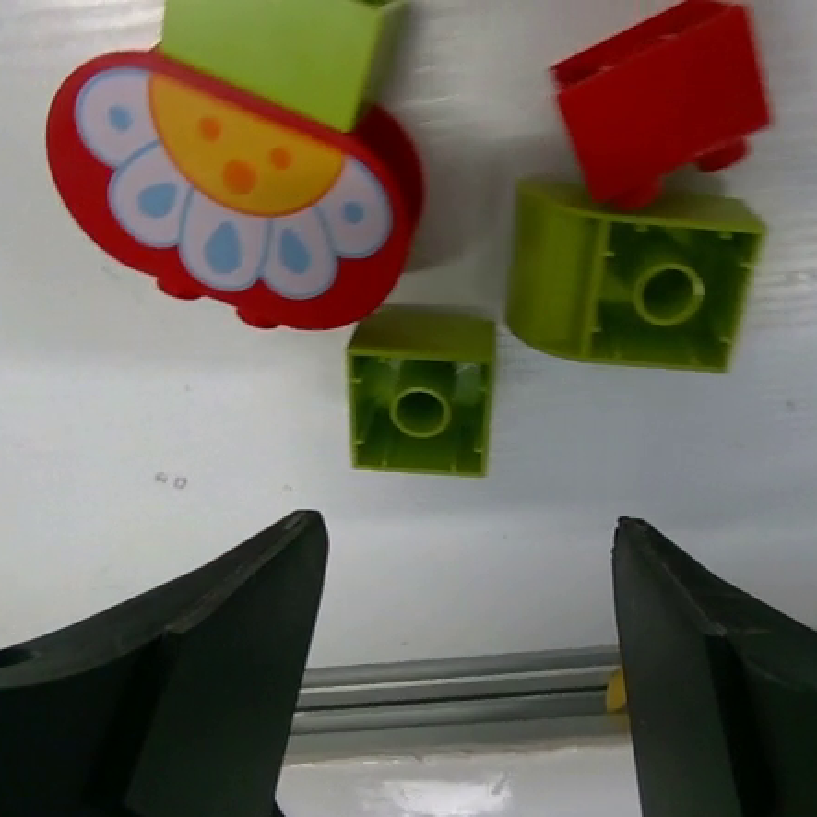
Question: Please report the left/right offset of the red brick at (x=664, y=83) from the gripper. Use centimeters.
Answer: 3.4 to the right

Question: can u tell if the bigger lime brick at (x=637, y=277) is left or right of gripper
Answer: right

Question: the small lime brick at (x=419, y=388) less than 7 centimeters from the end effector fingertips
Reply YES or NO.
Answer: YES

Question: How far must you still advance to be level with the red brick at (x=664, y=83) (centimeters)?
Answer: 3.6

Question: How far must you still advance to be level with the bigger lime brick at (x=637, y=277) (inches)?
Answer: 1.4

